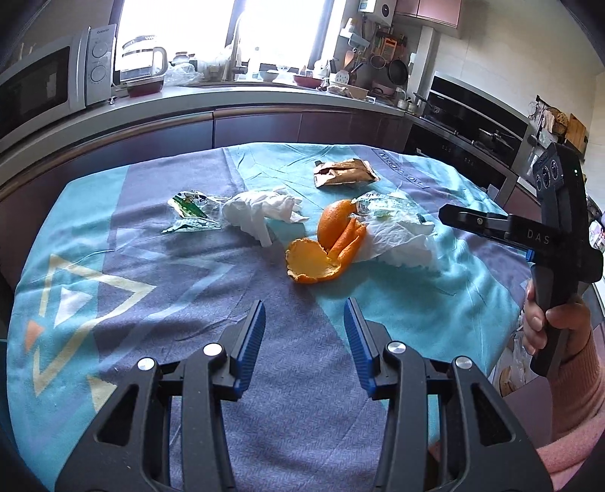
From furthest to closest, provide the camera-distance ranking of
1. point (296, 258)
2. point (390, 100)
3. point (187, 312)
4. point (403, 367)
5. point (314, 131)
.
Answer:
point (390, 100) → point (314, 131) → point (296, 258) → point (187, 312) → point (403, 367)

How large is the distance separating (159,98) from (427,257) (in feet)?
1.911

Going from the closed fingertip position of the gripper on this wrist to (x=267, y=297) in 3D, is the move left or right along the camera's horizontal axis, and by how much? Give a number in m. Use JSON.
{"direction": "left", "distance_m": 0.026}

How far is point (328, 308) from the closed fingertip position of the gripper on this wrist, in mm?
45

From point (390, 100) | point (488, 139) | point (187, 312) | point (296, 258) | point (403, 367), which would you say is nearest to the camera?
point (403, 367)

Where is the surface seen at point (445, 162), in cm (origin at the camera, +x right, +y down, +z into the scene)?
(96.7, -56.6, 130.6)

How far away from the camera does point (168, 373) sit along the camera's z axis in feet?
0.225

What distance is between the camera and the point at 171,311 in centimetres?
13.8

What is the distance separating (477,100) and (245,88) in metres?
1.834

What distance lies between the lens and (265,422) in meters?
0.101

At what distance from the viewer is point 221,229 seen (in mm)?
214

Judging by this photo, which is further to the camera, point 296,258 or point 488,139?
point 488,139

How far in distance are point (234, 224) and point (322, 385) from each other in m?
0.159

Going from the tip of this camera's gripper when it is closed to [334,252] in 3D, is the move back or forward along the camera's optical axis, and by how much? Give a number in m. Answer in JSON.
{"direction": "forward", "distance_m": 0.069}

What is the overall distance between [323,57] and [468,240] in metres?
1.732

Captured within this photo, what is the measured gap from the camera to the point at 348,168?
32.9 cm

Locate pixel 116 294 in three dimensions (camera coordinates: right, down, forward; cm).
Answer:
(-14.6, 3.8, 13.4)

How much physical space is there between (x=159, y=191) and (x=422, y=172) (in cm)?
53.6

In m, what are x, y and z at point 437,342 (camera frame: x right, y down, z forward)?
(0.112, 0.082, 0.160)

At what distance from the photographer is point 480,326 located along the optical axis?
177mm

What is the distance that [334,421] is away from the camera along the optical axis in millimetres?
108

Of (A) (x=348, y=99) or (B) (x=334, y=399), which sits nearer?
(B) (x=334, y=399)

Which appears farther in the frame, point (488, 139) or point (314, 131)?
point (488, 139)

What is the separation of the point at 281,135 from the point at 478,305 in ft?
2.382

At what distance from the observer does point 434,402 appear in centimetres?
11.9

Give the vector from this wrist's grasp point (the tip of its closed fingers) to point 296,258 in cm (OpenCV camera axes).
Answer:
(-0.6, -2.4, 5.2)

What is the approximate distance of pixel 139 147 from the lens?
15.70 inches
